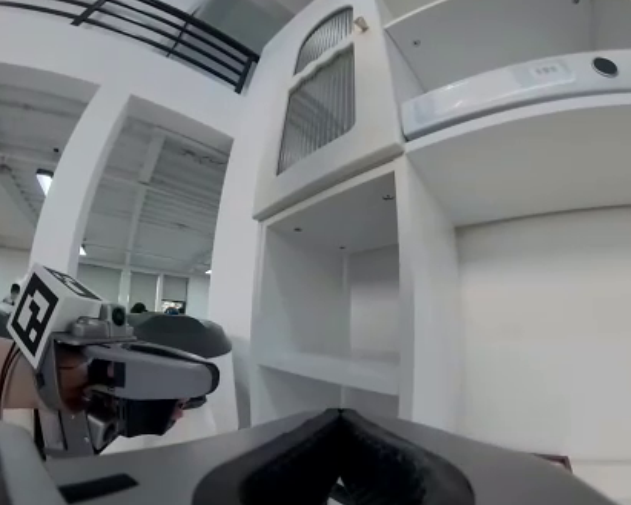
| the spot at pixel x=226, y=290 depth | 1.097 metres |
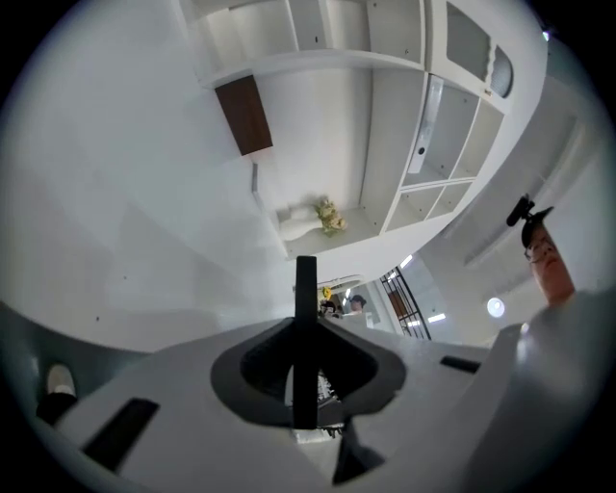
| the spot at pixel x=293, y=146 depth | 0.499 metres |
